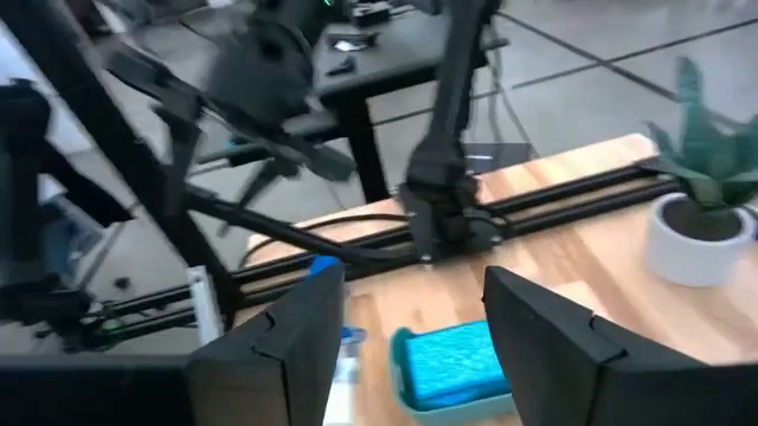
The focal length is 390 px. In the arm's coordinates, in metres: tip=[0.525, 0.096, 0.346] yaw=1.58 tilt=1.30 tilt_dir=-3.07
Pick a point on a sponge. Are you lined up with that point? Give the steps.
Sponge: pixel (456, 361)
Where the gripper would land if lowered vertically: below the image
Gap right in the image ≈ 0.003 m
Gap up in the image ≈ 0.147 m
Image right, in the arm's axes = (cos(yaw), sin(yaw)) = (cos(1.58), sin(1.58)) = (-0.009, 1.000)
Image up, in the arm's axes = (-sin(yaw), cos(yaw)) = (-1.000, -0.009)
Move = gap right · image right + gap up · image up = 0.003 · (-0.009, 1.000) + 0.147 · (-1.000, -0.009) = (-0.147, 0.002) m
Target = tip + move = (0.525, 0.096) + (-0.147, 0.002) = (0.378, 0.098) m
Distance to move = √((-0.147)² + 0.002²) = 0.147 m
Lined up (within 0.02 m)? 0.147 ≥ 0.02, so no
